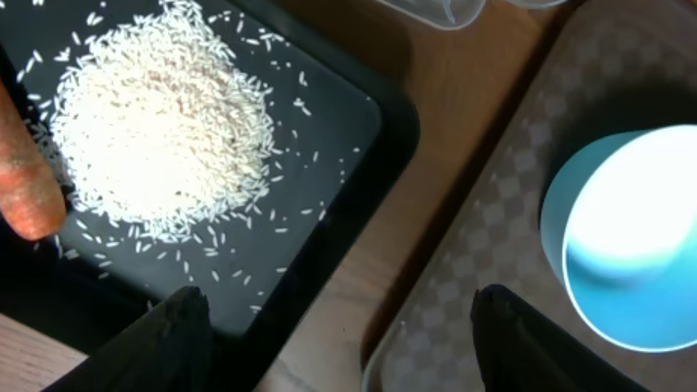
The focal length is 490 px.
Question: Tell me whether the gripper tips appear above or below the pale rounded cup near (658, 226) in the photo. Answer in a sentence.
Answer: In the photo, the gripper tips are below the pale rounded cup near (658, 226).

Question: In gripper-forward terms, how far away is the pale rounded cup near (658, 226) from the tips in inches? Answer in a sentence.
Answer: Looking down the gripper's axis, the fingertips are behind the pale rounded cup near (658, 226) by 6.7 inches.

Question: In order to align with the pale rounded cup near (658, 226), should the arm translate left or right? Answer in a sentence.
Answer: Aligning the TCP with the pale rounded cup near (658, 226) requires a shift to the right.

